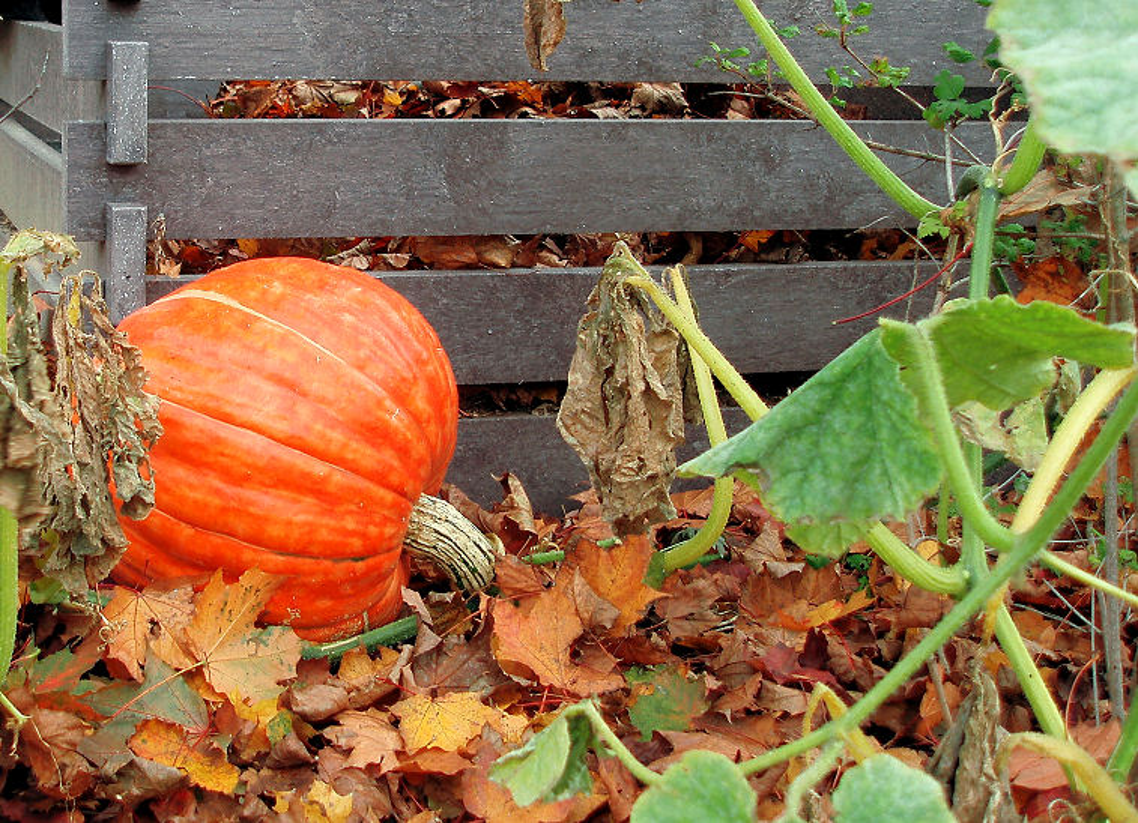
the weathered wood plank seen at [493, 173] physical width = 0.13 m
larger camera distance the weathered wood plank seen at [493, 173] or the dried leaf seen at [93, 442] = The weathered wood plank
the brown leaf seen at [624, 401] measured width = 0.12 m
